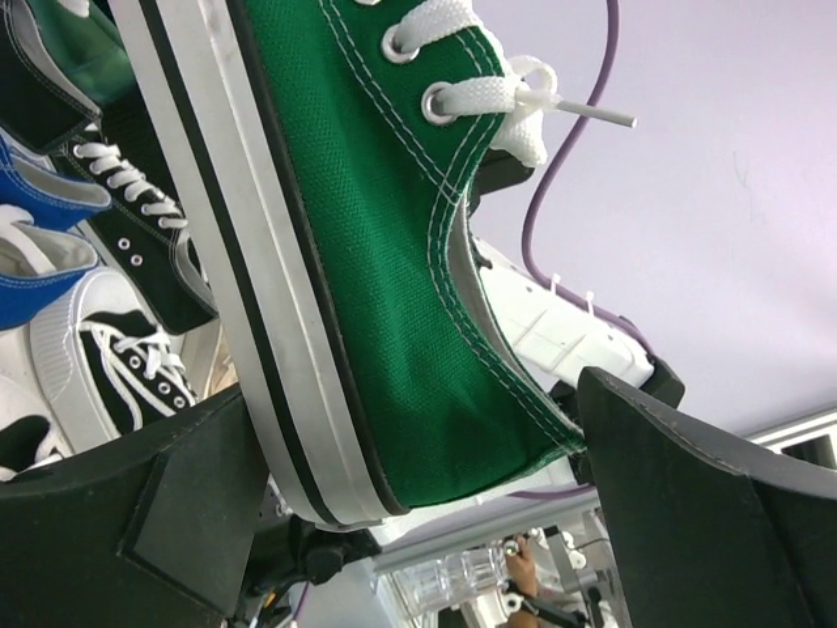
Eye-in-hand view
Left or right: which direction should I push the blue sneaker located at (59, 202) to close its gap with the photo's centre line?
(A) right (B) left
A
If you walked around to the far side and faced the camera, would the blue sneaker located at (59, 202) be on your left or right relative to the green sneaker located at (338, 123)?
(A) right (B) left
A
